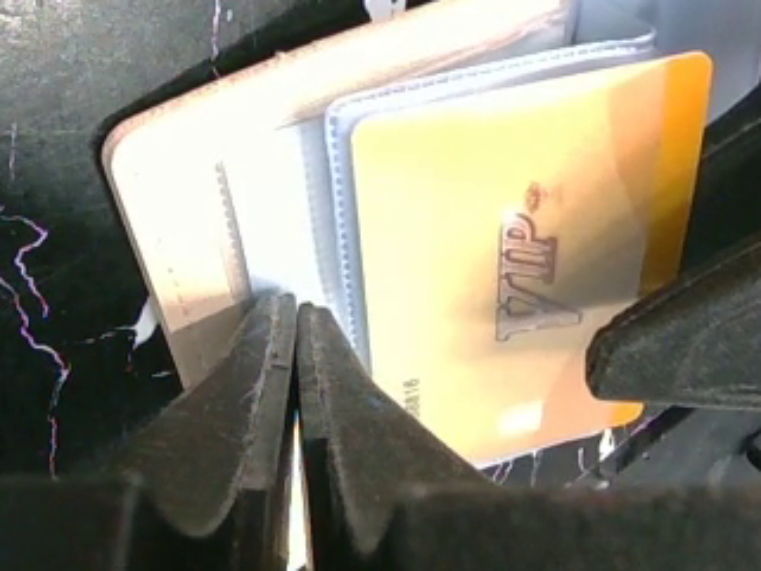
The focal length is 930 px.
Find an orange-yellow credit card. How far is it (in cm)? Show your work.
Position in the image: (525, 212)
Edges: (366, 299), (681, 241)
Apparent size = sqrt((681 - 366)^2 + (299 - 241)^2) = 320 px
Actual size ≈ 5.3 cm
Depth = focal length * actual size / apparent size = 930 * 5.3 / 320 = 15.4 cm
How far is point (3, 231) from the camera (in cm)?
11.7
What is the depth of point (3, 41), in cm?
10.8
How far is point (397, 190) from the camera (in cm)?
13.9
